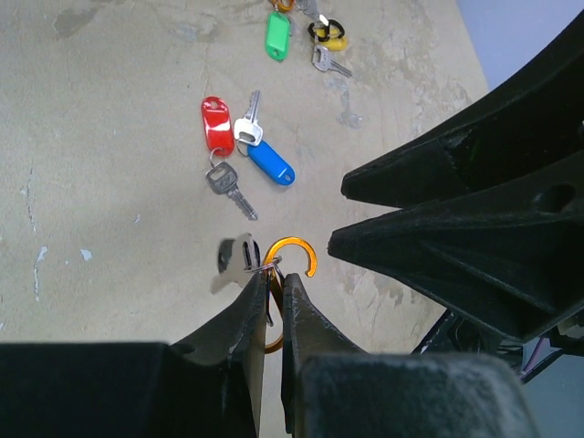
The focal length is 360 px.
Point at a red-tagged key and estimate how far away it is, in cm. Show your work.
Location: (213, 109)
Endpoints: (212, 97), (223, 156)
Span in pixels = sqrt((223 - 212)^2 + (156 - 97)^2) = 60 px
Physical span ≈ 4.9 cm
Depth = focal length * physical span / span in pixels = 360 * 4.9 / 60 = 29.4 cm
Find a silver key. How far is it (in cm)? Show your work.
Location: (222, 177)
Endpoints: (214, 166), (249, 219)
Span in pixels = sqrt((249 - 214)^2 + (219 - 166)^2) = 64 px
Physical span ≈ 4.9 cm
Depth = focal length * physical span / span in pixels = 360 * 4.9 / 64 = 27.6 cm
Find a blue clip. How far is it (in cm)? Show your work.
Location: (262, 154)
Endpoints: (255, 147), (291, 183)
Span in pixels = sqrt((291 - 255)^2 + (183 - 147)^2) = 51 px
Physical span ≈ 4.2 cm
Depth = focal length * physical span / span in pixels = 360 * 4.2 / 51 = 29.6 cm
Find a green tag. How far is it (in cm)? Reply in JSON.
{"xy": [278, 25], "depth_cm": 32.7}
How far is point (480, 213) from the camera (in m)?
0.10
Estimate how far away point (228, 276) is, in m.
0.27
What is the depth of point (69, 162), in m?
0.22
